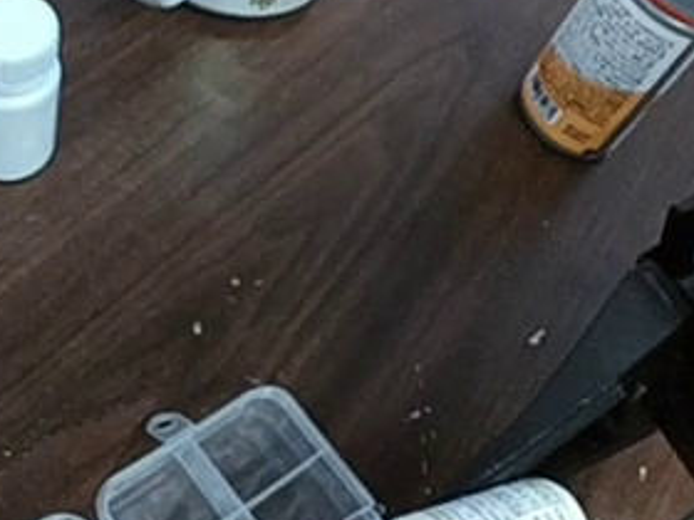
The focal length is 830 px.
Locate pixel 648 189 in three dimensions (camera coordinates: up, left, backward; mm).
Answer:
(31, -139, -368)

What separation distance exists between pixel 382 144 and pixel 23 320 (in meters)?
0.15

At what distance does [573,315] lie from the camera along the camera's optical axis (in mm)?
314

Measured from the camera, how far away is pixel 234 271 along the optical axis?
0.894 ft

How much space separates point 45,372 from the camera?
0.763ft

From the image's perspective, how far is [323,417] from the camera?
25.7 cm

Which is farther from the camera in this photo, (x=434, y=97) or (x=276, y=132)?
(x=434, y=97)

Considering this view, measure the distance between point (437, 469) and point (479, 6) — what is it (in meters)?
0.24

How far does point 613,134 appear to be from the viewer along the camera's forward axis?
345 mm

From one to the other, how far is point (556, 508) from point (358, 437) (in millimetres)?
90

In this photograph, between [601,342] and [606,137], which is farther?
[606,137]

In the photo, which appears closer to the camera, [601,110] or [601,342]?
[601,342]

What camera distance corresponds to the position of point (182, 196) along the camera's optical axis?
0.918 feet

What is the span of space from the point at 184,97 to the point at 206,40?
33 mm

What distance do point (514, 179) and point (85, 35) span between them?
0.595 ft

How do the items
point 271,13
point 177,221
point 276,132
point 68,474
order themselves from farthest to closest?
point 271,13, point 276,132, point 177,221, point 68,474

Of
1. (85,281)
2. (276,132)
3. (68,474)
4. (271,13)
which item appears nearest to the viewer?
(68,474)

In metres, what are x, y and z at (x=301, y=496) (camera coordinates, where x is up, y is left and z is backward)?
(-0.068, 0.013, -0.234)

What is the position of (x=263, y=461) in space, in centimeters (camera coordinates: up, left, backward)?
(-5.9, 2.4, -23.8)

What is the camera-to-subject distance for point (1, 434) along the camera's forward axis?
219 mm

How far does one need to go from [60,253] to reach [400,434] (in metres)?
0.12

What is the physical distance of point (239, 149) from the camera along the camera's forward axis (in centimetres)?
29.8

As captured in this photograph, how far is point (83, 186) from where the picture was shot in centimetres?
26.8
